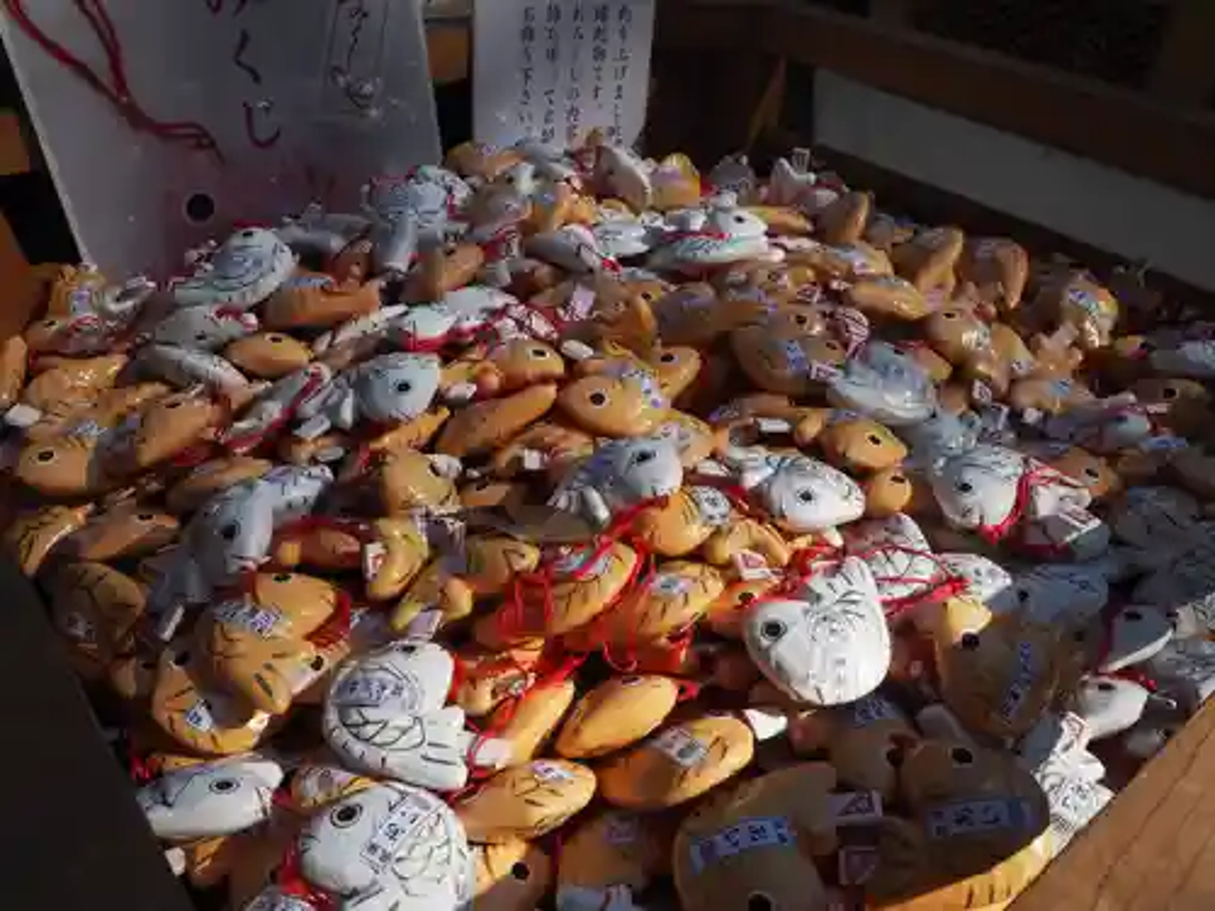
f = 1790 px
Prompt: How wide is the small paper tag at (742,839), so I know how far to open the claw?
Response: 1.3 cm.

Prompt: Am I right that the white fish-shaped omikuji at (404,717) is wider than 5.3 cm? (yes/no)
Response: Yes.

Prompt: How wide does the white label on fish at (975,817) measure?
Response: 1.6 cm.

Prompt: Tell me the actual length of the small paper tag at (742,839).
Response: 4.9 cm.

